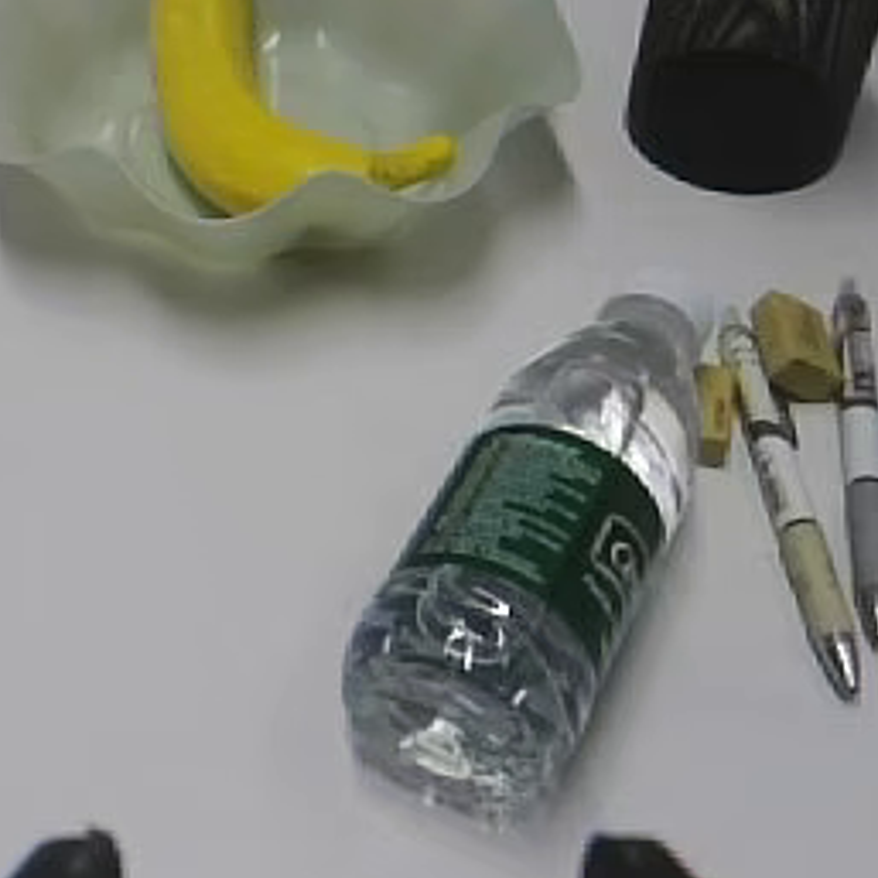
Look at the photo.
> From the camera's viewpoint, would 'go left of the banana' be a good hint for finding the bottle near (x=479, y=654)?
no
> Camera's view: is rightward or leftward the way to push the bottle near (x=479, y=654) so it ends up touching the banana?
leftward
